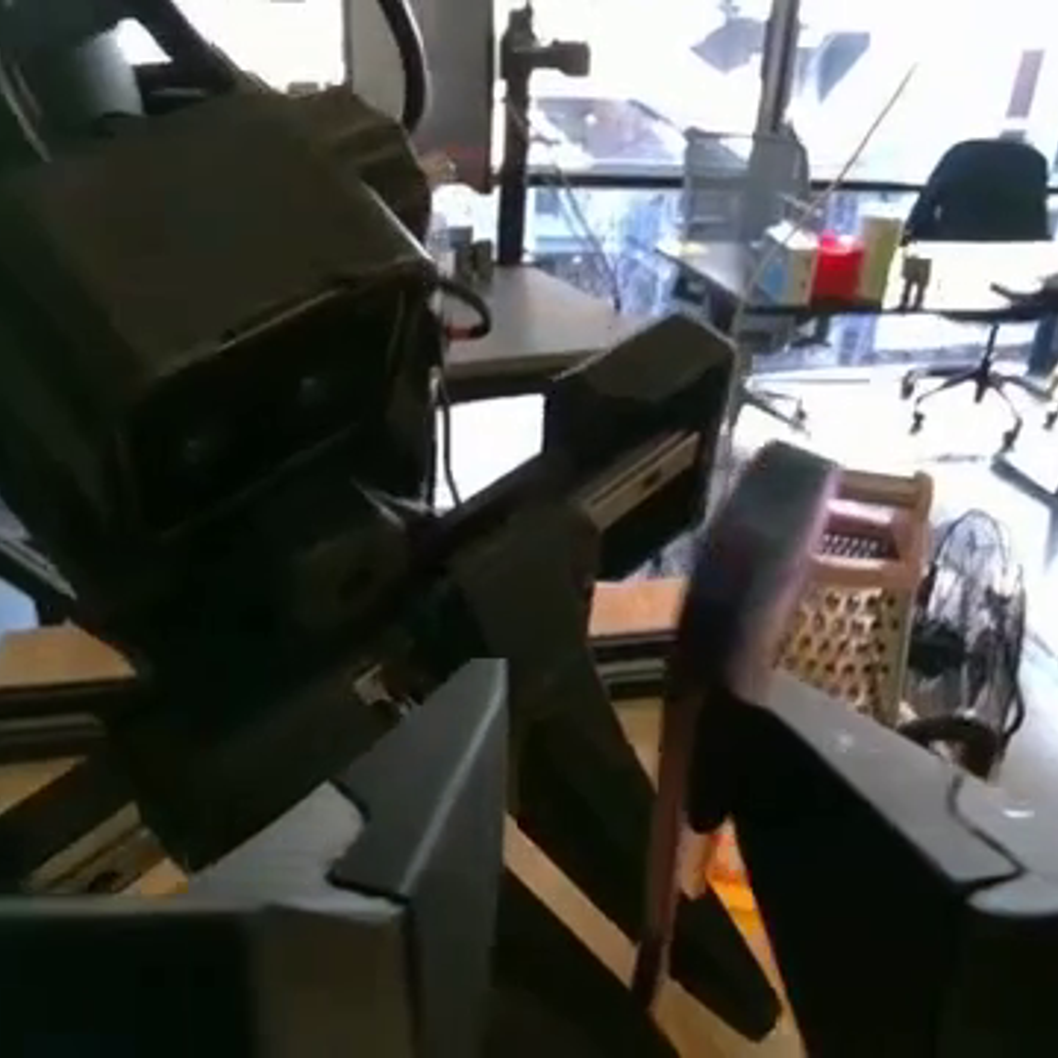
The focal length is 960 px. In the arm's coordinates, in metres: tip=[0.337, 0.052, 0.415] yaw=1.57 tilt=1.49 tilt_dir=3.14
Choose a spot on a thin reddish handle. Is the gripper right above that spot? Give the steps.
Thin reddish handle: at (665, 839)
Spot straight below the gripper: (608, 991)
Offset right in the picture ≈ 0.005 m
Offset up in the picture ≈ -0.005 m, ignoring height (the point only appears above the landing spot because of the viewpoint)
Picture right, in the arm's axes = (cos(yaw), sin(yaw)) = (cos(1.57), sin(1.57)) = (0.001, 1.000)
Picture up, in the arm's axes = (-sin(yaw), cos(yaw)) = (-1.000, 0.001)
Move = offset right × picture right + offset up × picture up = 0.005 × (0.001, 1.000) + (-0.005) × (-1.000, 0.001) = (0.005, 0.005) m
Goal = tip + move = (0.337, 0.052) + (0.005, 0.005) = (0.342, 0.057) m
Length of the move = √(0.005² + 0.005²) = 0.007 m
Lined up (within 0.02 m)? 0.007 < 0.02, so yes
